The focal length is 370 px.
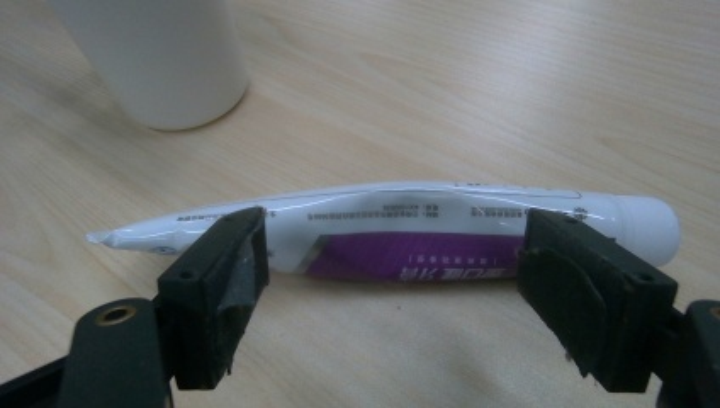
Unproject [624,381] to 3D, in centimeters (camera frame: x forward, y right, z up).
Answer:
(6.4, 4.7, -3.1)

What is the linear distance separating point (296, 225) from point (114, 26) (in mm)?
113

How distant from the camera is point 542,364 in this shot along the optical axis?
0.411 ft

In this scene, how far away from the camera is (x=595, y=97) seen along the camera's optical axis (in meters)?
0.209

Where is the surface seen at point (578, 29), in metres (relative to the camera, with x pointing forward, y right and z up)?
(0.251, 0.150, 0.119)

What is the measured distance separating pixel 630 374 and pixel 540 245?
2.6cm

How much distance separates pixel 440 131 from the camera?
7.67 inches

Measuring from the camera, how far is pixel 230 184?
0.176 m

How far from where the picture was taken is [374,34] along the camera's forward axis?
9.87 inches

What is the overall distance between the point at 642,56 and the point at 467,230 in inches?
7.94

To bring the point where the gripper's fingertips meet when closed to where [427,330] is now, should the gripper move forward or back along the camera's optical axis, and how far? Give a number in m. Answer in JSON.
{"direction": "forward", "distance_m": 0.021}

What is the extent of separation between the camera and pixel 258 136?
195mm

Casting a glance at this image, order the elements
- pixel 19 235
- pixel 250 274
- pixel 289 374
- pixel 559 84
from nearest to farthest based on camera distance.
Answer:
pixel 250 274
pixel 289 374
pixel 19 235
pixel 559 84

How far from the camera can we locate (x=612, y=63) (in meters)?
0.228

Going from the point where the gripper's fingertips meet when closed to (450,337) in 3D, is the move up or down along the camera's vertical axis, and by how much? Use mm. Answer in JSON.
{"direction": "down", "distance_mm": 41}

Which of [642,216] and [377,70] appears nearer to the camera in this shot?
[642,216]

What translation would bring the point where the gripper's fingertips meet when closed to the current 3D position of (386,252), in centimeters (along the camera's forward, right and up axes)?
(1.8, 0.1, -1.1)

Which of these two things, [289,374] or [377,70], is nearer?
[289,374]

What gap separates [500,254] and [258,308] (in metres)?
0.091

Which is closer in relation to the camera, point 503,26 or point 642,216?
point 642,216

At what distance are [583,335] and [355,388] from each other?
0.078 meters

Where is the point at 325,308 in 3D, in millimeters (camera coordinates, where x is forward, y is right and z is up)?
(139, -13, -39)

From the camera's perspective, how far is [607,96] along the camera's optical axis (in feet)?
0.687

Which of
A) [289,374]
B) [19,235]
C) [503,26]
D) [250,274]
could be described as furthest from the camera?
[503,26]

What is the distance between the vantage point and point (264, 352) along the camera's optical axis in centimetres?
13.0

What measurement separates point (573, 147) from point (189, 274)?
18.9 centimetres

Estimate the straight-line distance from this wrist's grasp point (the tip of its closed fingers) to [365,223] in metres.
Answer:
0.017
